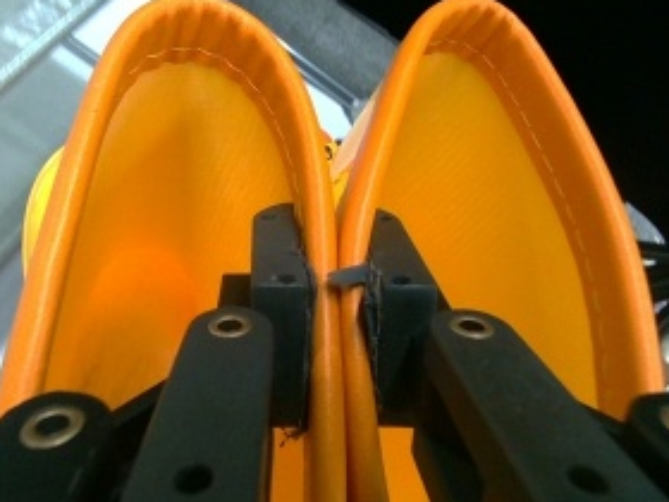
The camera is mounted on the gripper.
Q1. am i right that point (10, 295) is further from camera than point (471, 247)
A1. yes

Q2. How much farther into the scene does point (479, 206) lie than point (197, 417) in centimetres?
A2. Just about 13.9 cm.

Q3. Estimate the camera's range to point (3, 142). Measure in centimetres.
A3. Approximately 41.2 cm.

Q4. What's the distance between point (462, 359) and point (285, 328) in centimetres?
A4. Roughly 2.8 cm in a straight line.

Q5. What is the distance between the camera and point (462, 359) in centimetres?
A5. Around 7.1 cm.

